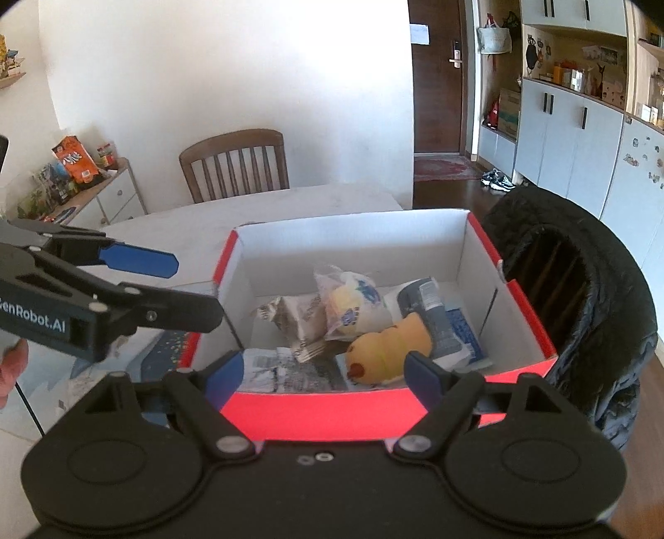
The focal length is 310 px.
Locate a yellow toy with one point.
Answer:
[388,346]

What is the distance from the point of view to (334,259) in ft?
1.228

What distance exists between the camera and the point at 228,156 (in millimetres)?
1192

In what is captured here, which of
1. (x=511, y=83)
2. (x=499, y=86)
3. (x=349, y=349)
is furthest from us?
(x=499, y=86)

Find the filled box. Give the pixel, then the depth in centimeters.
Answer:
[332,408], 19.6 centimeters

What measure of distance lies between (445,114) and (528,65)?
1135mm

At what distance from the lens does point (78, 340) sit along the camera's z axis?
74mm

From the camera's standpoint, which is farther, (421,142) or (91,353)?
(421,142)

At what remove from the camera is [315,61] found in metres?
0.980

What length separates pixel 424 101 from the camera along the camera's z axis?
249.4 centimetres

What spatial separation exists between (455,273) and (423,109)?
2.835 meters

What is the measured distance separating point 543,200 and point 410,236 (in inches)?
16.02

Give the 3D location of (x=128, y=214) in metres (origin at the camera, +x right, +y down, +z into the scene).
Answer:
(-0.887, -0.309, 1.156)

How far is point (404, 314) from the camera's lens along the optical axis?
0.309 metres

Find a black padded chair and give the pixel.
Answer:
[597, 298]

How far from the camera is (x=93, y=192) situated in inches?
36.37

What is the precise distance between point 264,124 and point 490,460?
4.345 feet

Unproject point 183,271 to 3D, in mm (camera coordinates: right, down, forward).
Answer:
(-242, -19, 482)

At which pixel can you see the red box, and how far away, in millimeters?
(477, 244), 304 millimeters

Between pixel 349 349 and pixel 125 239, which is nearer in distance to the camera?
pixel 349 349

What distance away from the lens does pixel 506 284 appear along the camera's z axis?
246mm
